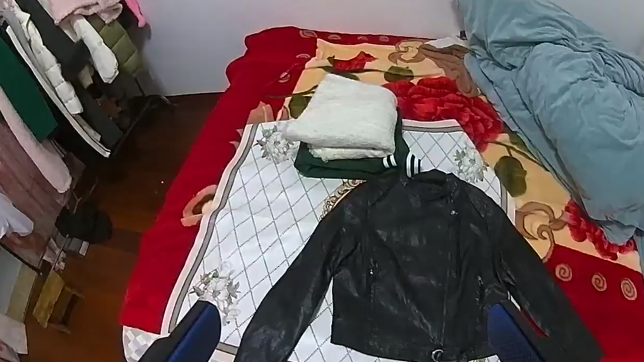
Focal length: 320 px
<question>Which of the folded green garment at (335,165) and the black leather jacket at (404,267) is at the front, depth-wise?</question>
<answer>The black leather jacket is nearer.</answer>
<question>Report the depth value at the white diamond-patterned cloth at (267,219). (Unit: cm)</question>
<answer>About 102.7 centimetres from the camera.</answer>
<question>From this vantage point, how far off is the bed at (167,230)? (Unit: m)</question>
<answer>The camera is 1.003 metres from the bed at (167,230).</answer>
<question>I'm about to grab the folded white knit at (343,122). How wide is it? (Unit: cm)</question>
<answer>Probably around 31.1 centimetres.</answer>
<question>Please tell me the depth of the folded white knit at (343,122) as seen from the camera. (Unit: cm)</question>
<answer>The camera is 99.8 centimetres from the folded white knit at (343,122).</answer>
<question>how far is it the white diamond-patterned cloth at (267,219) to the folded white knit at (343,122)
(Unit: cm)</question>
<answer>Around 39.7 centimetres, point to point.</answer>
